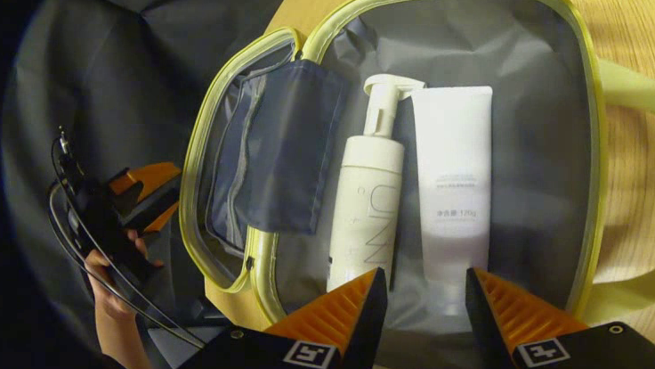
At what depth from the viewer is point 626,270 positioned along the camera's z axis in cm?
9.3

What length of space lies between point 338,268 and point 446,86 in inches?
6.30

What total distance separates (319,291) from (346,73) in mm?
199

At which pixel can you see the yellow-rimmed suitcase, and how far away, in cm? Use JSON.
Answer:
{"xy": [592, 93], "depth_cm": 7.6}

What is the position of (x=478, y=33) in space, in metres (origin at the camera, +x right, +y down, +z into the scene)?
(0.099, -0.121, 0.153)

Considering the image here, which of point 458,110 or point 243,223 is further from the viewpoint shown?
point 243,223

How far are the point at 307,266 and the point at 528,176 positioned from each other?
0.170 metres

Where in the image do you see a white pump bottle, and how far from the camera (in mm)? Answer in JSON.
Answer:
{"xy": [367, 190], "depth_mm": 168}

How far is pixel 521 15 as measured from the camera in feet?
0.393

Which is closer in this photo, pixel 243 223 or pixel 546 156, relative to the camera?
pixel 546 156

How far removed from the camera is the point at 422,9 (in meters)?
0.163

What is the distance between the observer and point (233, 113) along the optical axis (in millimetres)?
366

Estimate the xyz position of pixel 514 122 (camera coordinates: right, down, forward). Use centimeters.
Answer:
(11.4, -4.3, 14.5)

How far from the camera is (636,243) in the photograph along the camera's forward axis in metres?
0.090

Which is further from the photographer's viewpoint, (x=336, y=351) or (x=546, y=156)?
(x=546, y=156)

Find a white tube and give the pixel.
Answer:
(453, 181)

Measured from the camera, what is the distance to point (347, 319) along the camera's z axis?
0.101 meters

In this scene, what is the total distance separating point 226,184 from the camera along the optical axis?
33.3 cm

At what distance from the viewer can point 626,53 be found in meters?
0.096

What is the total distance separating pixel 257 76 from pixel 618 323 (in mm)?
392
